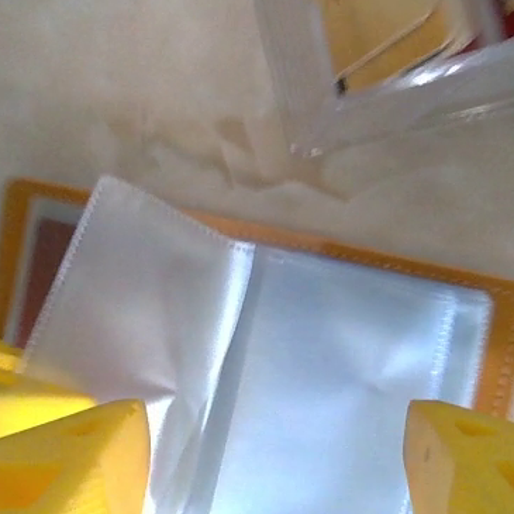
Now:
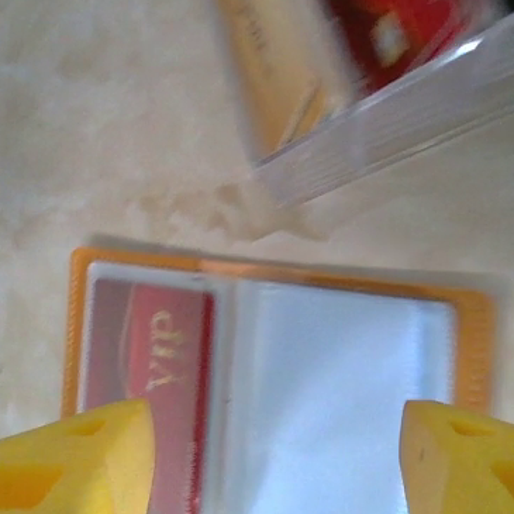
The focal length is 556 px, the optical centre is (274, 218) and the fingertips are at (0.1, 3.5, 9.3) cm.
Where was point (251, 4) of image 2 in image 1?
out of view
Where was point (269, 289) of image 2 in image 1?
[280, 257]
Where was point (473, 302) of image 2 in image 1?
[511, 292]
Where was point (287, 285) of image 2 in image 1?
[302, 253]
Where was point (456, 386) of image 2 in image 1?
[484, 381]
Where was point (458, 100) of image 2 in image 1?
out of view
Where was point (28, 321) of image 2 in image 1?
out of view
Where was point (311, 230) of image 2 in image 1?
[332, 186]
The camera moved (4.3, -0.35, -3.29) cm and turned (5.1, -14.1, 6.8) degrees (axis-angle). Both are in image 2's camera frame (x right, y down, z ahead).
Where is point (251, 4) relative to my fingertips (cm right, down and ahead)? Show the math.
In image 1: out of view, so can't triangulate
Estimated depth: about 16.1 cm
Right of the camera = (x - centre x) * depth / focal length = (251 - 274) * 16.1 / 556 = -0.7 cm
Down from the camera = (y - centre y) * depth / focal length = (4 - 218) * 16.1 / 556 = -6.2 cm
From the fingertips = (right, down, depth) - fingertips = (-0.7, -6.2, 16.1) - (0.1, 3.5, 9.3) = (-0.8, -9.7, 6.8) cm
If I closed now, would that point be between the fingertips? no
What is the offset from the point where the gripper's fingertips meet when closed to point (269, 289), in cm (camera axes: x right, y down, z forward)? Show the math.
In image 1: (280, 257)
Lens distortion: small
Corrected for the turn = (280, 257) rotated by (-5.1, 14.1, -6.8) degrees = (429, 300)
Disparity in x = 429 - 269 = 160 px
Pixels from centre = 429 - 274 = 155 px
Depth = (focal length * move right - pixels from centre * move ahead) / disparity = (556 * 4.3 - 155 * (-3.29)) / 160 = (2390.8 - (-509.95)) / 160 = 2900.75 / 160 = 18.1 cm
Right of the camera = (x - centre x) * depth / focal length = (269 - 274) * 18.1 / 556 = -0.2 cm
Down from the camera = (y - centre y) * depth / focal length = (289 - 218) * 18.1 / 556 = 2.3 cm
From the fingertips = (right, down, depth) - fingertips = (-0.2, 2.3, 18.1) - (0.1, 3.5, 9.3) = (-0.3, -1.2, 8.8) cm
If I closed now, would that point be between the fingertips? no
